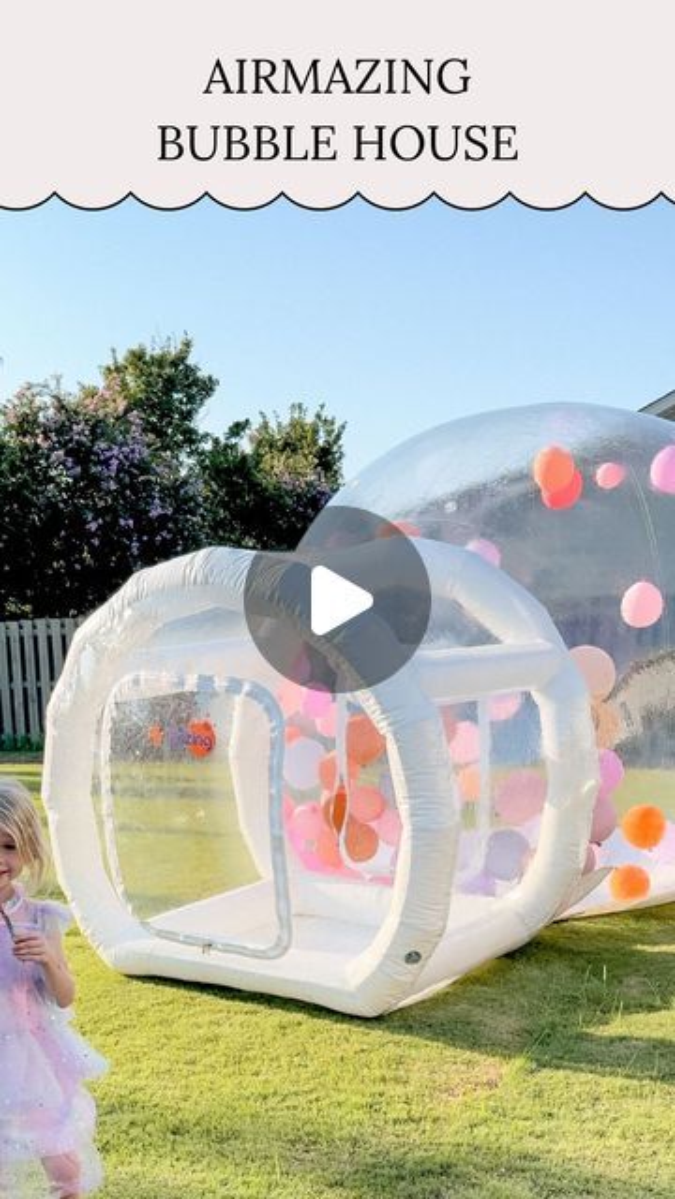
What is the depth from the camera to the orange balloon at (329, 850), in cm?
462.9
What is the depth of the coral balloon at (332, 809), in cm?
454.7
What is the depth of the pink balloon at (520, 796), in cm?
428.9
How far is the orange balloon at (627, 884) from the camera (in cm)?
478.1
